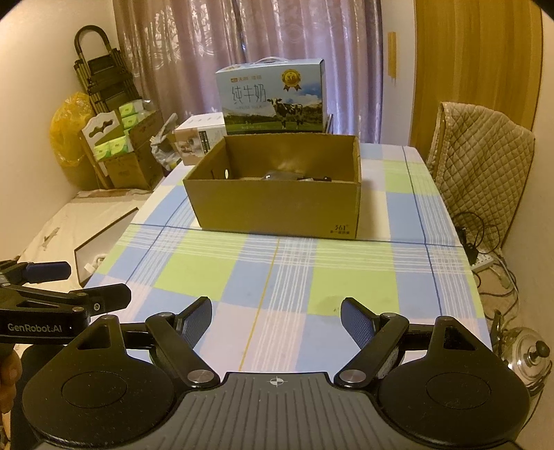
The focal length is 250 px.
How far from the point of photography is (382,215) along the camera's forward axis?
534 millimetres

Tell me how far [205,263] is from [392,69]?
108.5cm

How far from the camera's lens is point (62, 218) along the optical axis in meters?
1.26

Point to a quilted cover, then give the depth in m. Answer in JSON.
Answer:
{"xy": [481, 155], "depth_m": 0.619}

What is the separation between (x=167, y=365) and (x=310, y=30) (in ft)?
5.63

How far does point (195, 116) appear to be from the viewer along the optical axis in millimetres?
788

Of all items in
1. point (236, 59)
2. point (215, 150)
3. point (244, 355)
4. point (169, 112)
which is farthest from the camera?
point (169, 112)

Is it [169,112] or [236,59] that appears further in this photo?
[169,112]

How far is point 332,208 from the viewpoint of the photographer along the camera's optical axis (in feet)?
1.47

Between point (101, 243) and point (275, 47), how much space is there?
4.766ft

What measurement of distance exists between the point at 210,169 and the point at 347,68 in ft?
4.13

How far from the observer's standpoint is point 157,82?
1.58 meters

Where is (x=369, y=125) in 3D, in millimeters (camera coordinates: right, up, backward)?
(601, 736, -1477)

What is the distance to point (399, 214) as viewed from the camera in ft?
1.74

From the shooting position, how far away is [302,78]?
1.752 feet

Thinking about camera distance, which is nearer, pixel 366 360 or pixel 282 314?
pixel 366 360

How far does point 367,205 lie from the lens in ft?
1.85

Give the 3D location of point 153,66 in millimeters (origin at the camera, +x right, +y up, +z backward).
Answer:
(-930, 1320, -1493)
